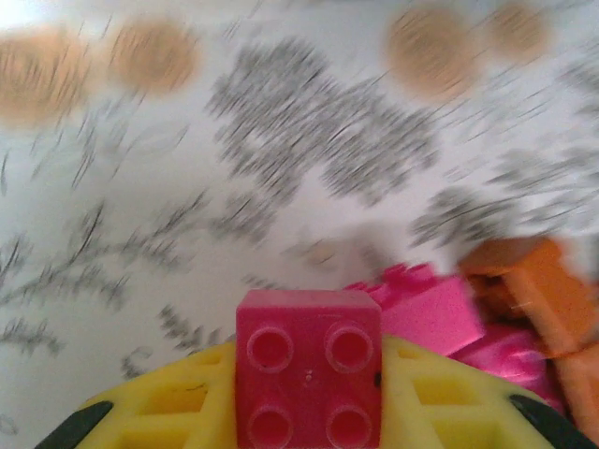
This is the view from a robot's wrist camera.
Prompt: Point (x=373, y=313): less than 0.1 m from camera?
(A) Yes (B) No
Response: A

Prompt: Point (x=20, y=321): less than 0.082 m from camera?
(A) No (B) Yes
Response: A

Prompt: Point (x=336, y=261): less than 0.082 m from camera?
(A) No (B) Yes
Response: A

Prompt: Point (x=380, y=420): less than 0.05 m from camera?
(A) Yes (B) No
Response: B

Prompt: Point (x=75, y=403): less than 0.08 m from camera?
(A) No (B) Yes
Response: A

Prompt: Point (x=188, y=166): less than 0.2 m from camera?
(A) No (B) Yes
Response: B

